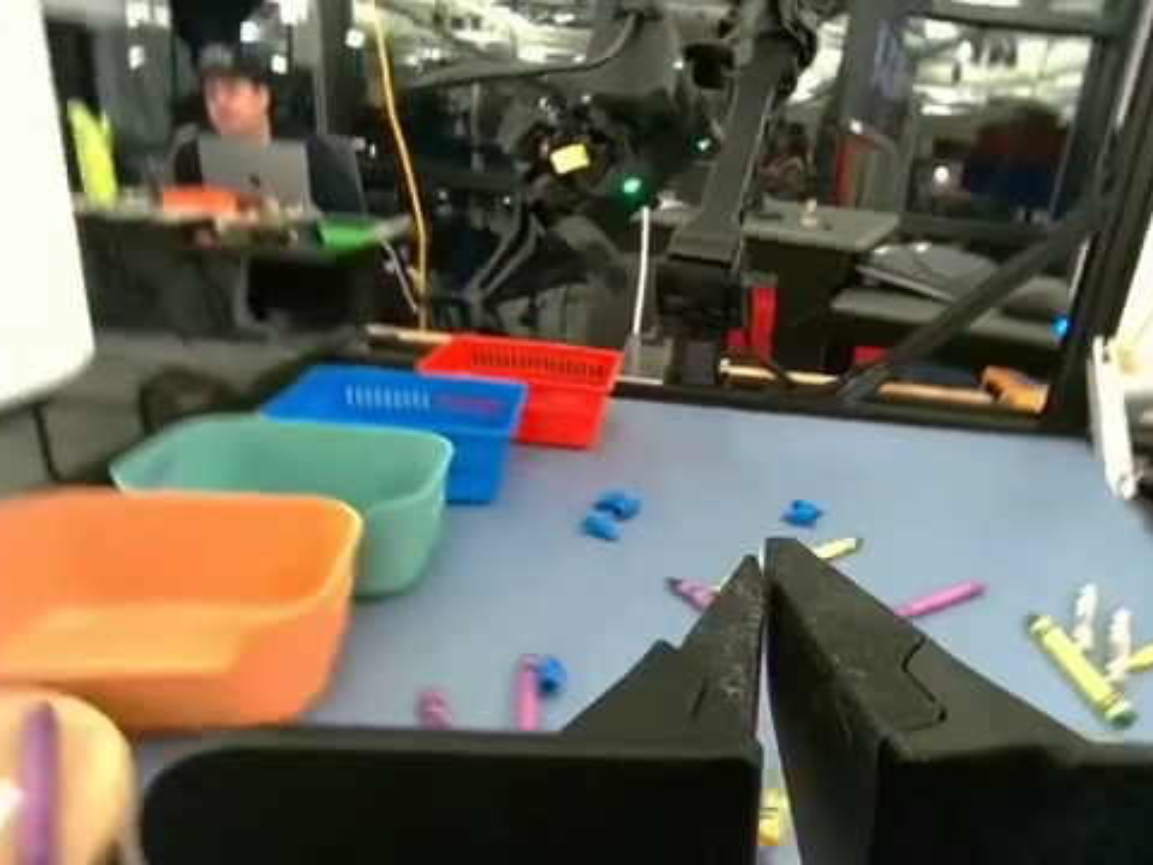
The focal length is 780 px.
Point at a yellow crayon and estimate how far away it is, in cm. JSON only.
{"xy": [1108, 700], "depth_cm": 37.6}
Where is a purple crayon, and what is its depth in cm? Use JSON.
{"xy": [680, 587], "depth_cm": 44.0}
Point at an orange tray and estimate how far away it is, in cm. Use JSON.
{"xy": [152, 601], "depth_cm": 37.1}
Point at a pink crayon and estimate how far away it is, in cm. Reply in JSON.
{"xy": [928, 604], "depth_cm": 44.7}
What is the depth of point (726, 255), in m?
0.696
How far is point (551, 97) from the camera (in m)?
0.522
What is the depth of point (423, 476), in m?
0.470
